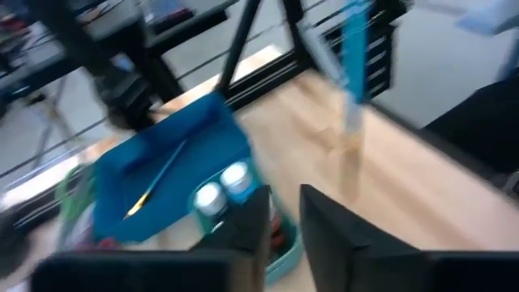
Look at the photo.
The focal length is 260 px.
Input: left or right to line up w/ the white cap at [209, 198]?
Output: left
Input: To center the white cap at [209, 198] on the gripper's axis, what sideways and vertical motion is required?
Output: 69 mm left, then 96 mm down
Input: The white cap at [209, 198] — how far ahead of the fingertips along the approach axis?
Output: 158 mm
